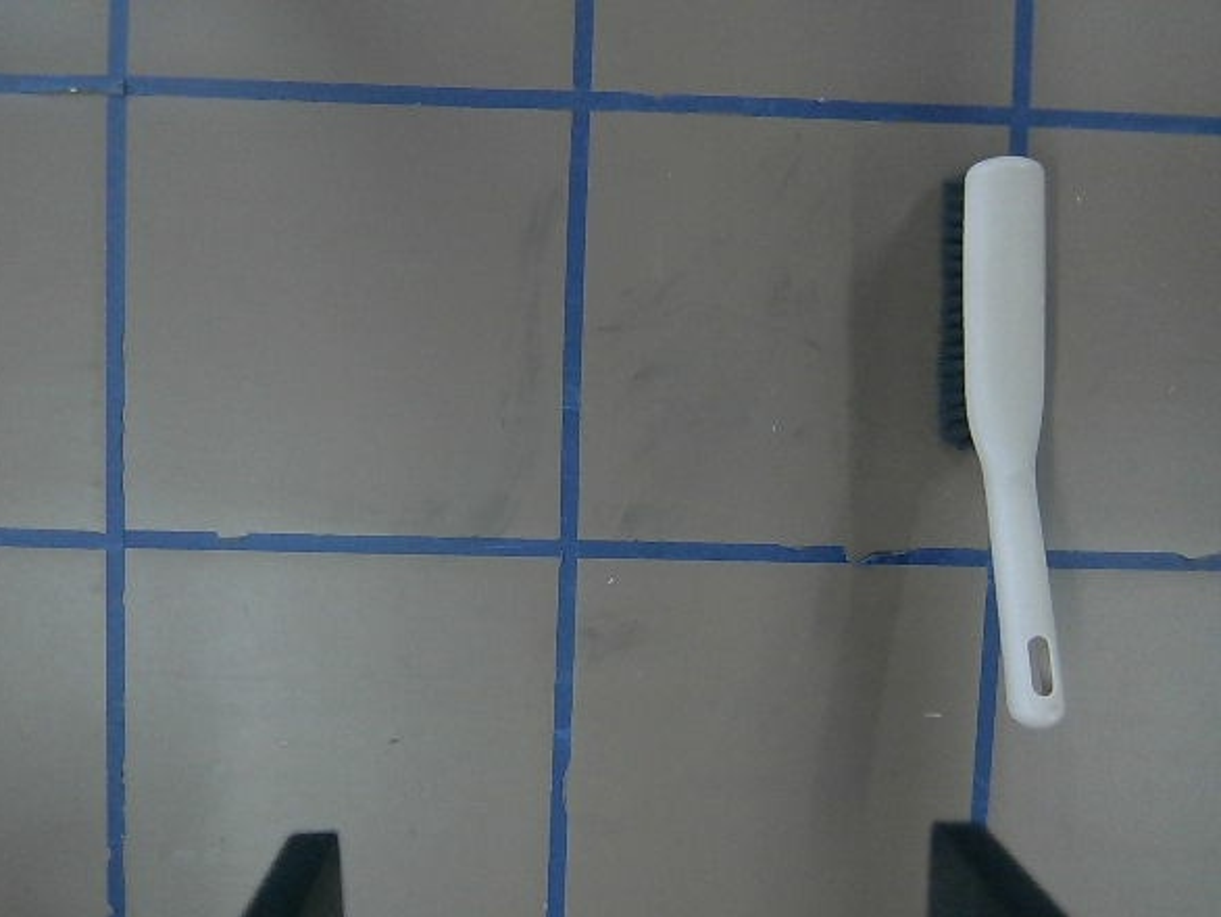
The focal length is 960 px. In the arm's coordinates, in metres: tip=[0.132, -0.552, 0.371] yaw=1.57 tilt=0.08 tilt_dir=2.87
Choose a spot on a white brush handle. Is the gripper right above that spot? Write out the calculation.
White brush handle: at (1005, 186)
Going straight down, the gripper lands at: (568, 596)
Offset right in the image: about 0.221 m
Offset up in the image: about 0.208 m
Image right, in the arm's axes = (cos(yaw), sin(yaw)) = (cos(1.57), sin(1.57)) = (0.001, 1.000)
Image up, in the arm's axes = (-sin(yaw), cos(yaw)) = (-1.000, 0.001)
Move = offset right * image right + offset up * image up = 0.221 * (0.001, 1.000) + 0.208 * (-1.000, 0.001) = (-0.208, 0.221) m
Goal = tip + move = (0.132, -0.552) + (-0.208, 0.221) = (-0.076, -0.331) m
Length of the move = sqrt((-0.208)^2 + 0.221^2) = 0.303 m
Lined up (within 0.02 m)? 0.303 >= 0.02, so no
